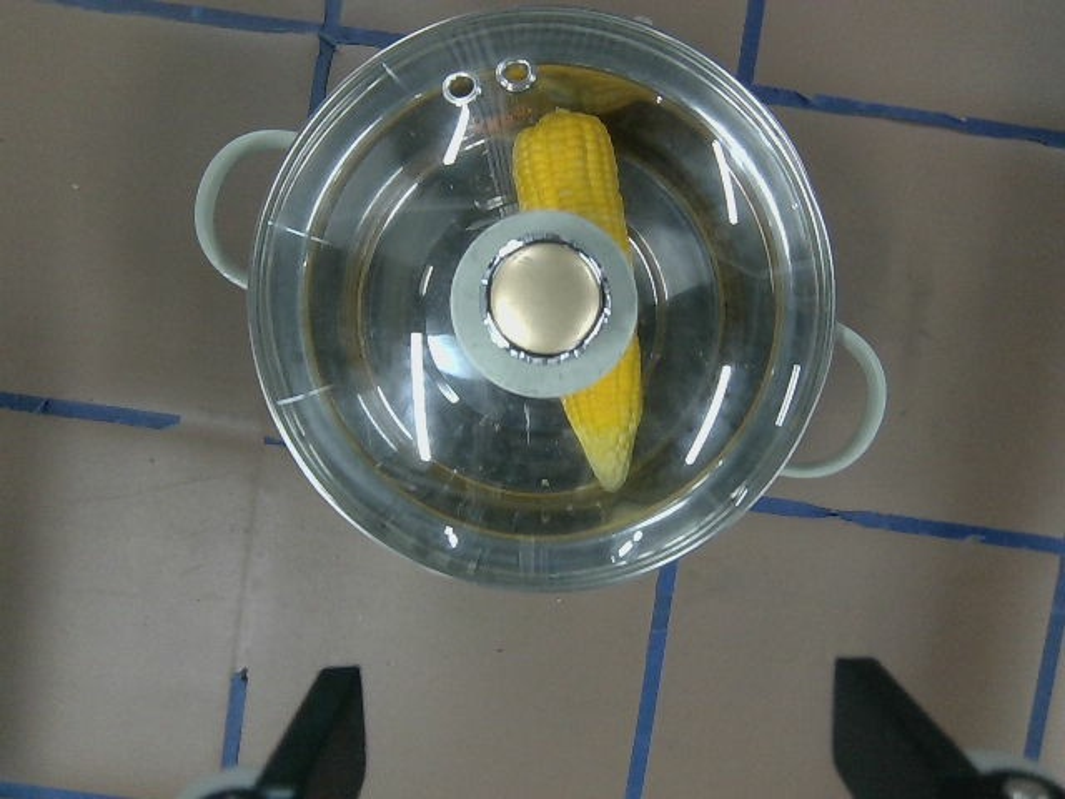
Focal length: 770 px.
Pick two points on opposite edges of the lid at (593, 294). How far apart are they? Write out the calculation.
True span ≈ 23.8 cm
Edges: (249, 318), (831, 279)
Apparent span = √((831 - 249)² + (318 - 279)²) = 583 px
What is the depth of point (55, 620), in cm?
45.6
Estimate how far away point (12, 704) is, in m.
0.459
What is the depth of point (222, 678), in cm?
45.8
